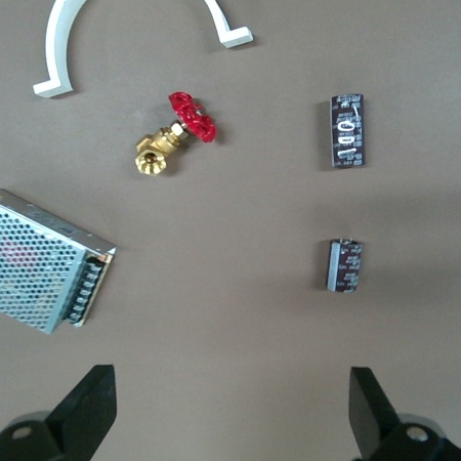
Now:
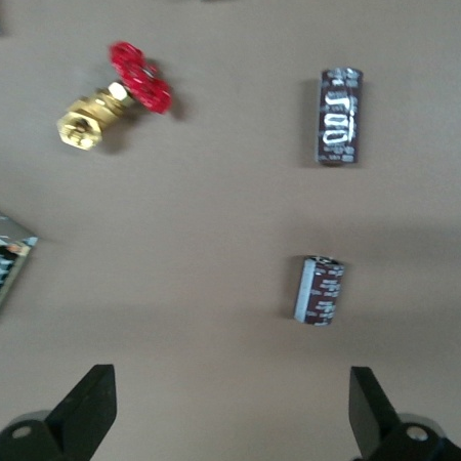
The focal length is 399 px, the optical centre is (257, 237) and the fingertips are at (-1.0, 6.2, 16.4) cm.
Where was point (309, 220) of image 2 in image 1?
[331, 211]
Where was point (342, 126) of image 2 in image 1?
[351, 138]
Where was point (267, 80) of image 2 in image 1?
[288, 106]
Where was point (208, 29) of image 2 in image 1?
[238, 71]
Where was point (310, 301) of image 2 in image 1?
[338, 274]
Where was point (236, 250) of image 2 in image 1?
[275, 241]
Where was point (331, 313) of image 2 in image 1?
[356, 282]
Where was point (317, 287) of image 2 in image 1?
[343, 263]
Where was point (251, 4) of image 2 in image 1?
[270, 48]
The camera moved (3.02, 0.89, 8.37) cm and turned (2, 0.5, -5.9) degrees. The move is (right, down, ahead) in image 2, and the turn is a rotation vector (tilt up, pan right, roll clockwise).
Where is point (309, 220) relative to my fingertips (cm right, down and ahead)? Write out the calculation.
Match in image 1: (331, 211)
Lens distortion: small
Without the rotation = (331, 211) rotated by (-2, -0.5, 5.9) degrees = (329, 233)
Parallax in x = 329 - 309 = 20 px
Pixels from centre = 329 - 257 = 72 px
Depth = (focal length · move right - pixels from centre · move ahead) / parallax = (399 · 3.02 - 72 · 8.37) / 20 = (1204.98 - 602.64) / 20 = 602.34 / 20 = 30.1 cm
Right of the camera = (x - centre x) · depth / focal length = (309 - 257) · 30.1 / 399 = 3.9 cm
Down from the camera = (y - centre y) · depth / focal length = (220 - 237) · 30.1 / 399 = -1.3 cm
From the fingertips = (right, down, depth) - fingertips = (3.9, -1.3, 30.1) - (-1.0, 6.2, 16.4) = (4.9, -7.5, 13.7) cm
Between the fingers? no
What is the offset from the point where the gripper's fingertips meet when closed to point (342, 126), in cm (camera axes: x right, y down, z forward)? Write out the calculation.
Match in image 1: (351, 138)
Lens distortion: small
Without the rotation = (351, 138) rotated by (-2, -0.5, 5.9) degrees = (356, 163)
Parallax in y = 163 - 126 = 37 px
Pixels from centre = 163 - 237 = -74 px
Depth = (focal length · move down - pixels from centre · move ahead) / parallax = (399 · 0.89 - (-74) · 8.37) / 37 = (355.11 - (-619.38)) / 37 = 974.49 / 37 = 26.3 cm
Right of the camera = (x - centre x) · depth / focal length = (342 - 257) · 26.3 / 399 = 5.6 cm
Down from the camera = (y - centre y) · depth / focal length = (126 - 237) · 26.3 / 399 = -7.3 cm
From the fingertips = (right, down, depth) - fingertips = (5.6, -7.3, 26.3) - (-1.0, 6.2, 16.4) = (6.6, -13.5, 9.9) cm
Between the fingers? no
